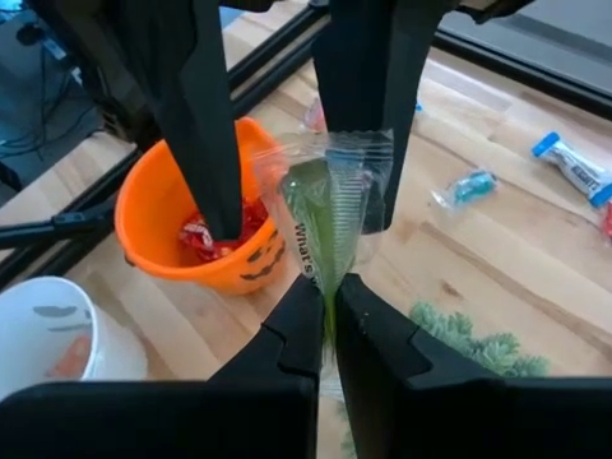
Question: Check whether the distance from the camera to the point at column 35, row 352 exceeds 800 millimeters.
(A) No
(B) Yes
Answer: (A)

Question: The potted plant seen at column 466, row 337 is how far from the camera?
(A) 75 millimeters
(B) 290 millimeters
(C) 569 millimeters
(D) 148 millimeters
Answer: (B)

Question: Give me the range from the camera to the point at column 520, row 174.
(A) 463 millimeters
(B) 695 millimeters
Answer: (A)

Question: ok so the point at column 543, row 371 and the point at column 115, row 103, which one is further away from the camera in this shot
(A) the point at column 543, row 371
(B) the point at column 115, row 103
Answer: (B)

